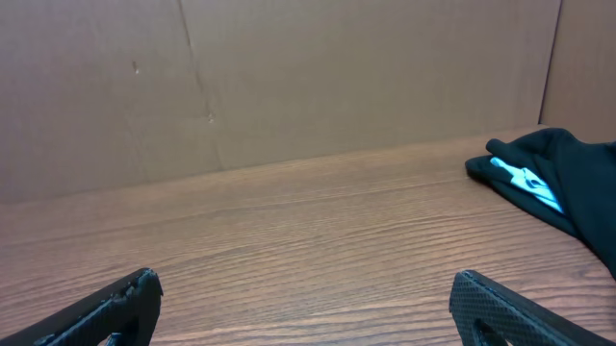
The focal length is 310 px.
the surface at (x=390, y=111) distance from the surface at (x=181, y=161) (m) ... 0.424
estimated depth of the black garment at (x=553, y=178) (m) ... 0.409
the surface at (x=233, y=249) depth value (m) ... 0.403
